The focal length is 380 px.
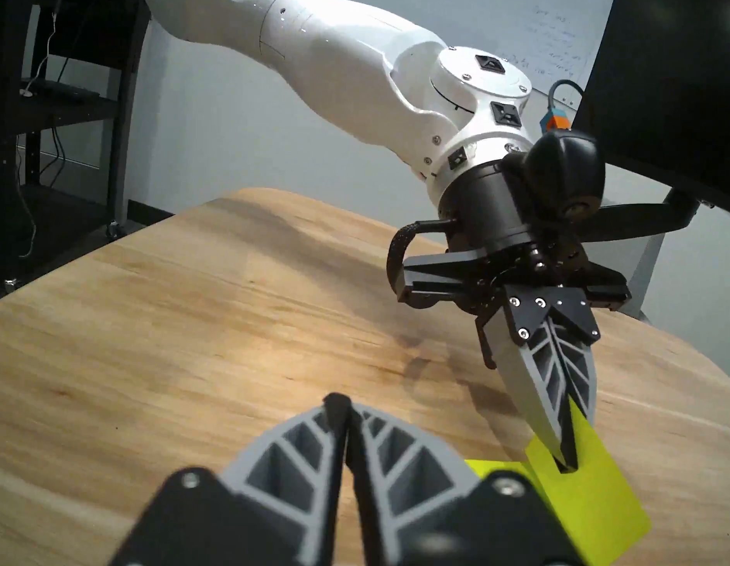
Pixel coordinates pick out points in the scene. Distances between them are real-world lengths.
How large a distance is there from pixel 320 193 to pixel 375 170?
0.930 ft

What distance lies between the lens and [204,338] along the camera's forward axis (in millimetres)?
217

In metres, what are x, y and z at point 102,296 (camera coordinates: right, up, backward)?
(-0.161, -0.007, -0.213)

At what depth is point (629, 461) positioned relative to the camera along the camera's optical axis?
258 mm

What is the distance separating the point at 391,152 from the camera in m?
1.744

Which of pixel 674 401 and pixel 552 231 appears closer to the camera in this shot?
pixel 552 231

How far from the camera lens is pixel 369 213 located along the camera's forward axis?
1862mm

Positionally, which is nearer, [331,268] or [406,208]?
[331,268]

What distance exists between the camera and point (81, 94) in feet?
3.944

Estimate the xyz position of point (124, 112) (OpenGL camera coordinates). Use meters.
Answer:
(-0.949, 0.685, -1.367)

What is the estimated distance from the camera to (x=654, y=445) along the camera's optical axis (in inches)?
11.44

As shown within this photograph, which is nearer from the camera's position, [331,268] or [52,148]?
[331,268]

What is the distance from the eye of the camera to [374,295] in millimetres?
353

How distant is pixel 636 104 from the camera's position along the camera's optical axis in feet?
1.487

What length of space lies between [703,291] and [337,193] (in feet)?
7.661

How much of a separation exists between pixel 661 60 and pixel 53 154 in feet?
7.462

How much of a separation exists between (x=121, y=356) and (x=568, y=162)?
245mm

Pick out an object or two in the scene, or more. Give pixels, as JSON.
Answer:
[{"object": "top sticky note", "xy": [602, 508]}]
